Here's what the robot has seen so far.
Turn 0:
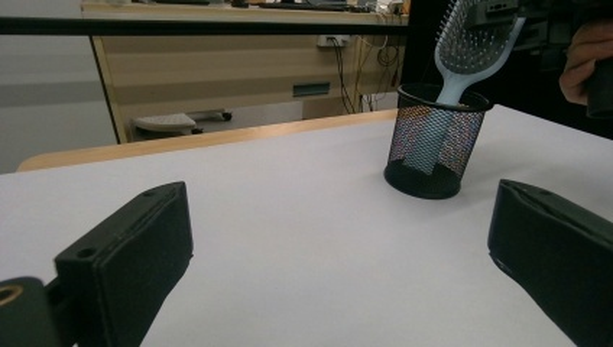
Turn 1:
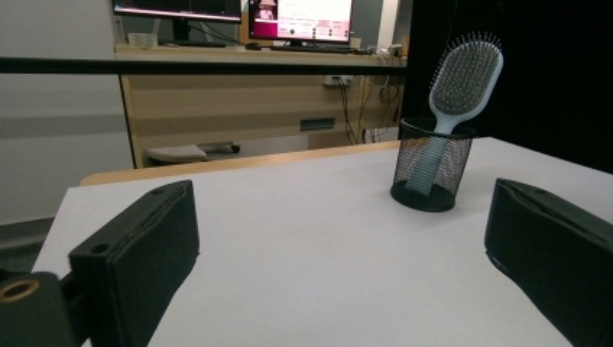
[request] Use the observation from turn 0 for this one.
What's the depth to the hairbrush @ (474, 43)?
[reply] ~31.4 centimeters
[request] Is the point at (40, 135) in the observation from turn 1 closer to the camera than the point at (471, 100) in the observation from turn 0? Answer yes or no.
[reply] no
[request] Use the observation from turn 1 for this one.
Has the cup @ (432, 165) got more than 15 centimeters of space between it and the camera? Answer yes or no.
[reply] yes
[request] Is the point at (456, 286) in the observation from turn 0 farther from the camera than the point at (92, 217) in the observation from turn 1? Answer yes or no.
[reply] no
